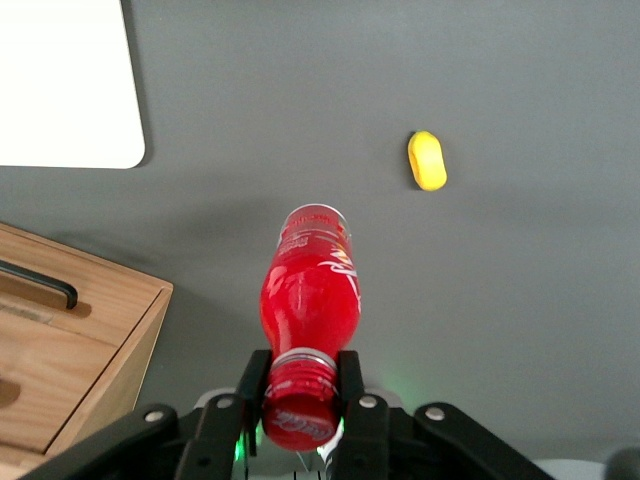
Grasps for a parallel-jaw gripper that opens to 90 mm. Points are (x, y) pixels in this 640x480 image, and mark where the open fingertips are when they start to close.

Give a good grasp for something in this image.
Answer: [[403, 165], [444, 153]]

